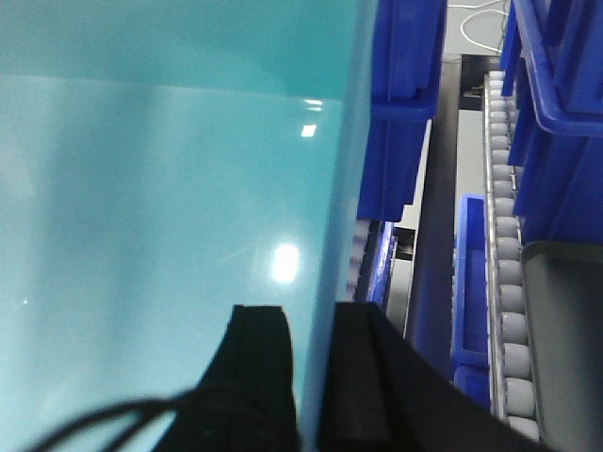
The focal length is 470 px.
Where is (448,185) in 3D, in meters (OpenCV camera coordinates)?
(0.194, -0.032, 0.612)

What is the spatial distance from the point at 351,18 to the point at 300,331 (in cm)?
14.5

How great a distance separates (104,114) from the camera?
0.241 metres

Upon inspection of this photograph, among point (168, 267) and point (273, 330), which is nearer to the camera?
point (273, 330)

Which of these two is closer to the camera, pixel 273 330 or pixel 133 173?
pixel 273 330

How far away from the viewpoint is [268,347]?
0.096 meters

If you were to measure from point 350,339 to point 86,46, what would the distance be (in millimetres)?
220

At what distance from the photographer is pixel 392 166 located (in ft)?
1.675

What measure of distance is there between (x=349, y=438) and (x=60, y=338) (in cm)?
19.4

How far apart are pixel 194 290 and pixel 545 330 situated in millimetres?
367

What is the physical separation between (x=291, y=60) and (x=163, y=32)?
6.6 cm

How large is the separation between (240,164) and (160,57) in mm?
73

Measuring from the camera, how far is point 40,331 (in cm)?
22.3

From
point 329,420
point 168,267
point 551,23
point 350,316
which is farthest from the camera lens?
point 551,23

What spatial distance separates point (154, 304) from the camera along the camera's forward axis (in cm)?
22.2

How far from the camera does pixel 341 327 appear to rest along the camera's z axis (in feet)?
0.352

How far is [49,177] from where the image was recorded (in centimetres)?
22.8

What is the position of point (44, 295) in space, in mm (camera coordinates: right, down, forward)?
(-121, 40, 221)

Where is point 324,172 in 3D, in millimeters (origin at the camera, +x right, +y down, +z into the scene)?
(12, -19, 239)

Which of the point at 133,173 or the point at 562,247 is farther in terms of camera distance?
the point at 562,247

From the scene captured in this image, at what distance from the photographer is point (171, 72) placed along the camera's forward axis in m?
0.247

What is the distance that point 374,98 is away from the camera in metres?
0.457

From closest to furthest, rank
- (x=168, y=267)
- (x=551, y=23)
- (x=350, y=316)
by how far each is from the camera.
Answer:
(x=350, y=316), (x=168, y=267), (x=551, y=23)
